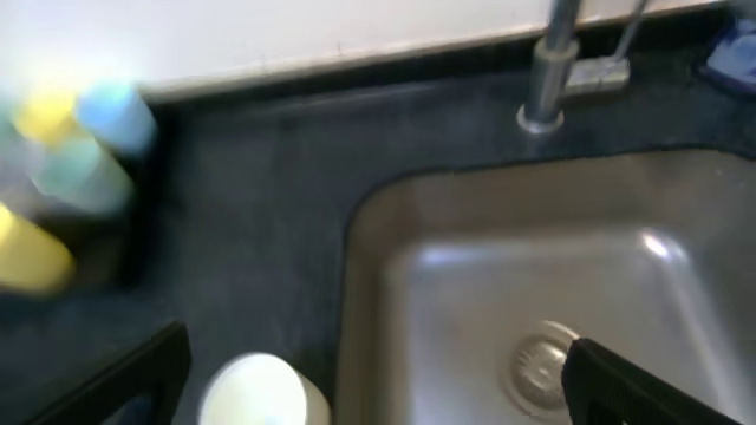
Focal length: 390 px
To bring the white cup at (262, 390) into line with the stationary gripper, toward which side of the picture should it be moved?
Right
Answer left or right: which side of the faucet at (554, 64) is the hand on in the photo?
Left
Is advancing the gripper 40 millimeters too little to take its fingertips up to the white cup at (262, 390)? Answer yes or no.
Yes
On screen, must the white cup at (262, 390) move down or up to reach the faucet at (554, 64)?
Up
